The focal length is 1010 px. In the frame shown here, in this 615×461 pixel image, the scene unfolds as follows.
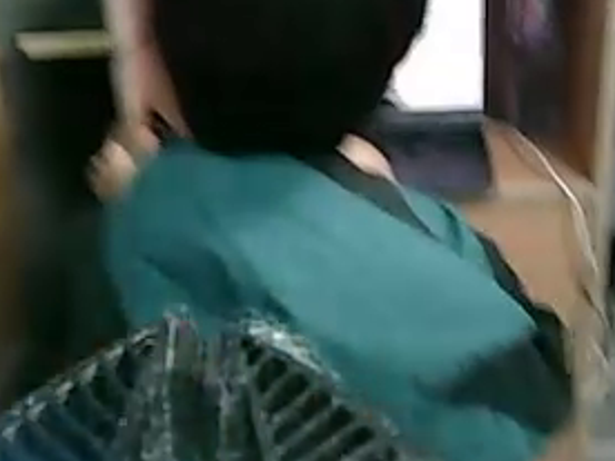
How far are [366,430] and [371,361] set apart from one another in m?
0.605

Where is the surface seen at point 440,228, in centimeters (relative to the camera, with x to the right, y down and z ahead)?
(10.4, -0.2, 81.0)

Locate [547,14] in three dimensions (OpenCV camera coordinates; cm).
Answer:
(32.5, -29.5, 140.0)

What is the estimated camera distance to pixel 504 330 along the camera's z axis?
0.756m

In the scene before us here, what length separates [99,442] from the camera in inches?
4.32

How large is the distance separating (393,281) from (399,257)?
20mm

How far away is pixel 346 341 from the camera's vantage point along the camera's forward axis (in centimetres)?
70.8

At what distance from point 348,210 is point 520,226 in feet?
1.889

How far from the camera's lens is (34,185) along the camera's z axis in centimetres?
163.0

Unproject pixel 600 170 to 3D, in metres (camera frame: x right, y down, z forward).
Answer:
(0.377, -0.079, 1.345)

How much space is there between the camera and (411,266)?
73.8 cm

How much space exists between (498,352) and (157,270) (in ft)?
0.842

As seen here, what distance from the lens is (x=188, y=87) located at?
0.802 m

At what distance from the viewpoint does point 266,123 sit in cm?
78.9

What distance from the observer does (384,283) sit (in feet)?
2.385

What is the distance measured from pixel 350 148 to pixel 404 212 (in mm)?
84

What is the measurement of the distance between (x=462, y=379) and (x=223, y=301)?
17.8cm

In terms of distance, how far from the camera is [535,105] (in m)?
1.455
